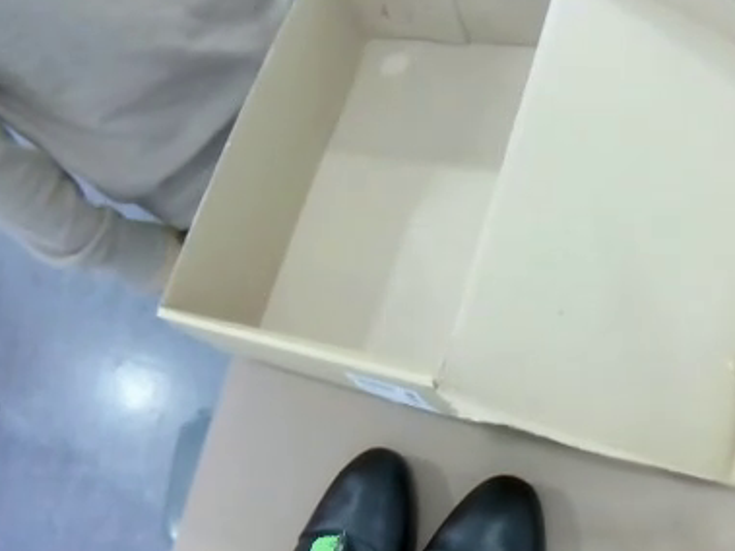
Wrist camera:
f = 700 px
The point at (408, 92) or the point at (499, 427), farther from camera?

point at (408, 92)

Give the depth of the point at (460, 146) relative to the camera. (in inches) Leave out the unit.

22.7

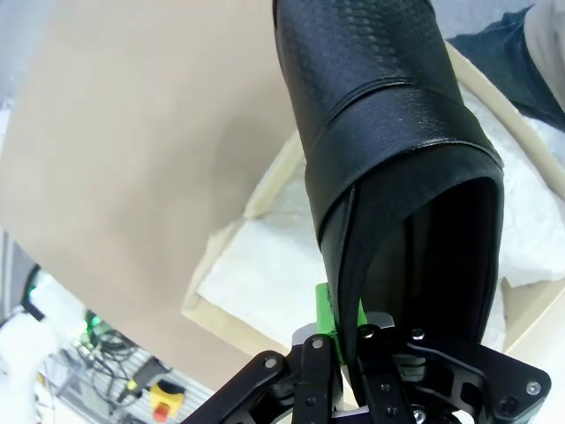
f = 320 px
The point at (109, 173) or the point at (155, 330), farther from camera?

point at (155, 330)

Give the depth of the point at (352, 205) relative to the camera. (in inches) Leave out the unit.

3.5

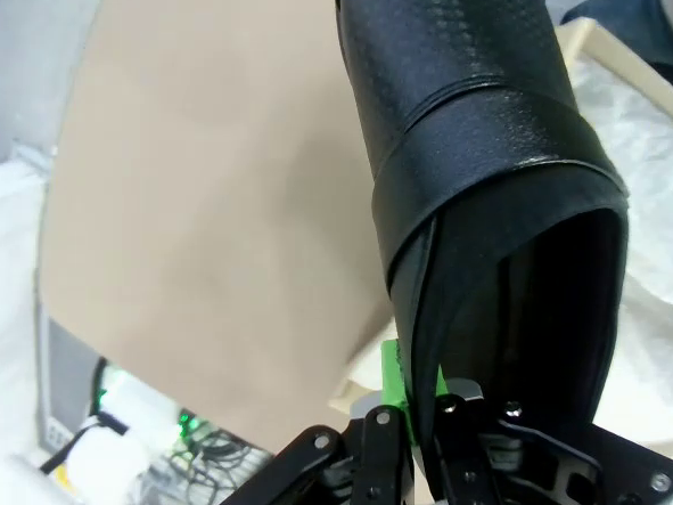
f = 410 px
The point at (671, 171) or the point at (328, 265), farther from camera?

point at (328, 265)

Give the depth of the point at (228, 250) relative to the camera. (in inches) Leave out the unit.

16.8

